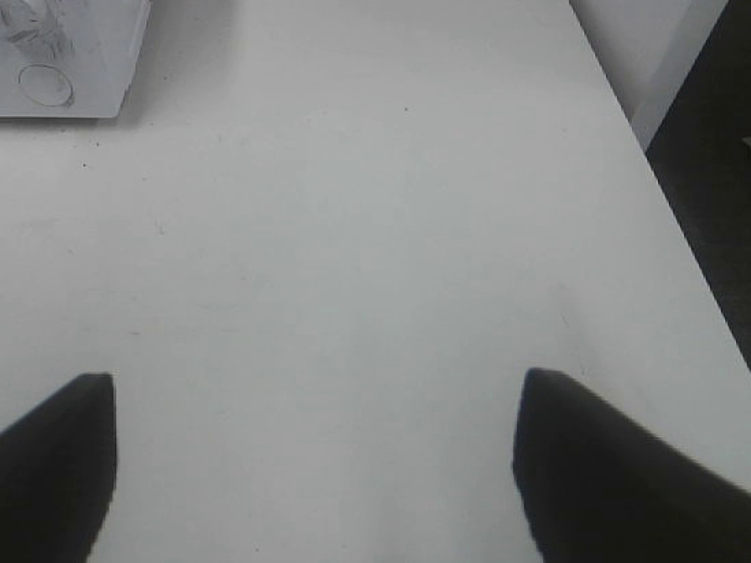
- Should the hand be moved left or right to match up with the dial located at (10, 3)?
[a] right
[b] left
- b
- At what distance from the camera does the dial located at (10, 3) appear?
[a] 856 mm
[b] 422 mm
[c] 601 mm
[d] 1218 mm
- b
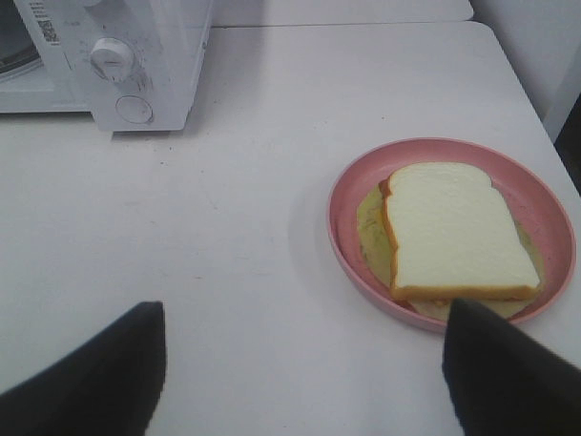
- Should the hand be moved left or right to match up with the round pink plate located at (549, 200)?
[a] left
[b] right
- b
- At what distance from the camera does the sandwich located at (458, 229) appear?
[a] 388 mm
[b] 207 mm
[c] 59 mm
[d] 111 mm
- a
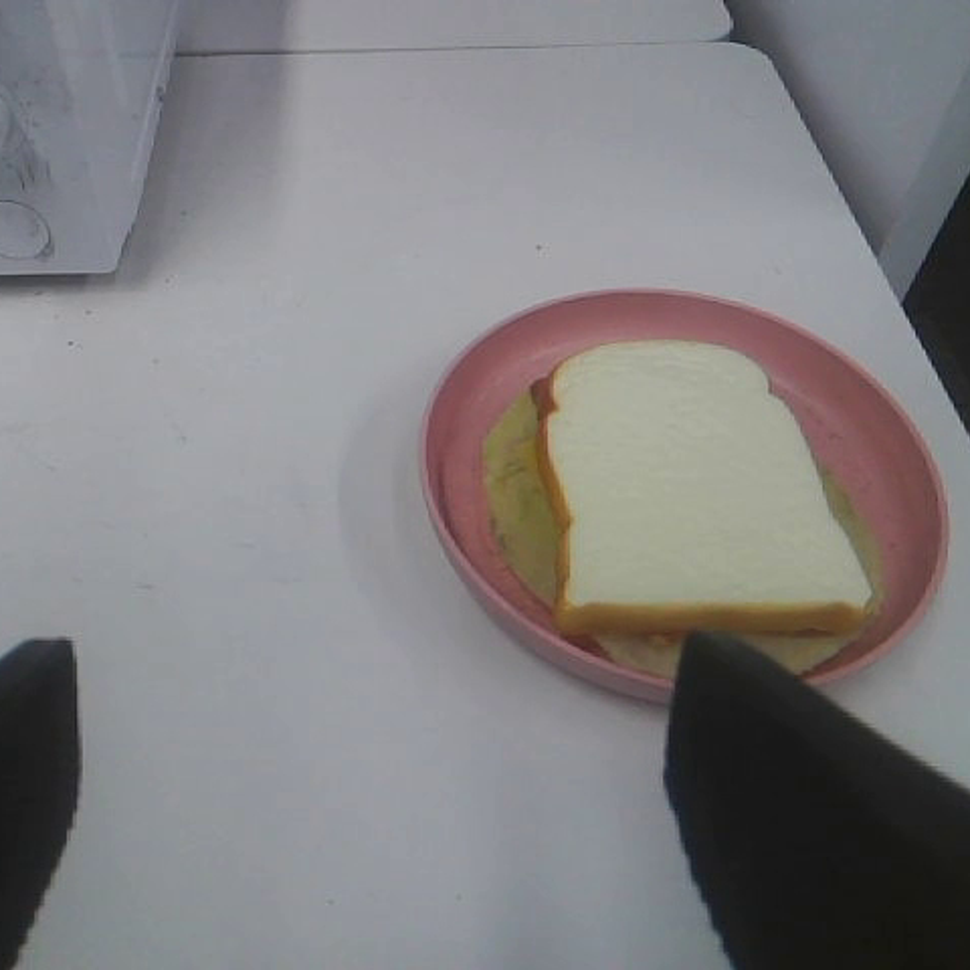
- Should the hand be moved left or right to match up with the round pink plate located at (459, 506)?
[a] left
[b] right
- b
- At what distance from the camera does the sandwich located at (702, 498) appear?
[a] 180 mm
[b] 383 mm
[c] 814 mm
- b
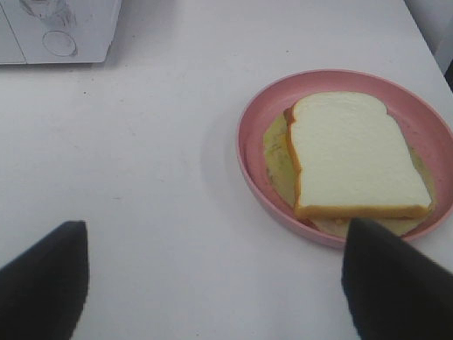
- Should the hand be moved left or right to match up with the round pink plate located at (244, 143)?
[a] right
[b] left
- a
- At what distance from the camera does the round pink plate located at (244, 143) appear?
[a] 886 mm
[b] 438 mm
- b
